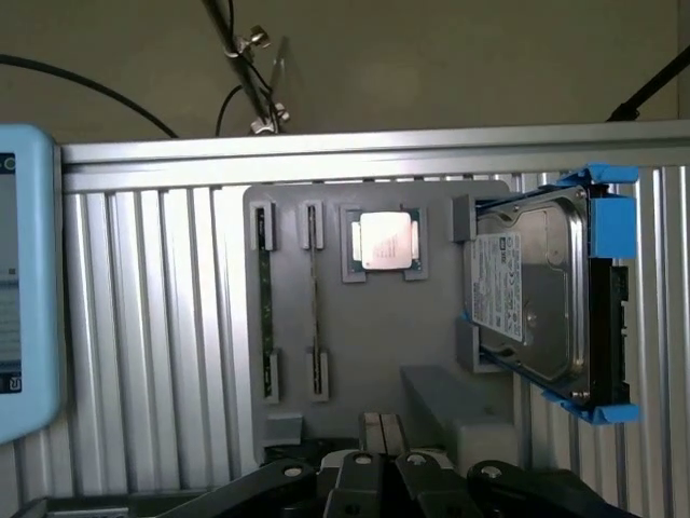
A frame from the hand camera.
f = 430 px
Prompt: Can you tell me which is farther away, the hard drive @ column 539, row 291 or the grey holder tray @ column 430, row 324?
a. the grey holder tray
b. the hard drive
Response: a.

Prompt: Depth reading at the surface at column 171, row 58?
a. 115.4 cm
b. 182.5 cm
Response: a.

Prompt: Please compare the processor chip @ column 385, row 240 and the surface at column 115, row 83 and say which is nearer to the camera.
a. the processor chip @ column 385, row 240
b. the surface at column 115, row 83
Response: a.

Prompt: Say the depth of the surface at column 257, row 375.
a. 69.0 cm
b. 32.4 cm
c. 15.3 cm
Response: b.

Prompt: Which has the larger depth value, the ram @ column 314, row 314 or the surface at column 97, row 109?
a. the ram @ column 314, row 314
b. the surface at column 97, row 109
Response: b.

Prompt: The surface at column 277, row 196 is how far from the camera?
a. 6.9 cm
b. 3.2 cm
c. 15.0 cm
d. 32.4 cm
Response: d.

Prompt: Now find how far the processor chip @ column 385, row 240 is from the hard drive @ column 539, row 291.
a. 3.8 cm
b. 6.9 cm
c. 12.5 cm
Response: c.

Prompt: What's the depth to the surface at column 231, row 285?
a. 33.0 cm
b. 16.5 cm
Response: a.

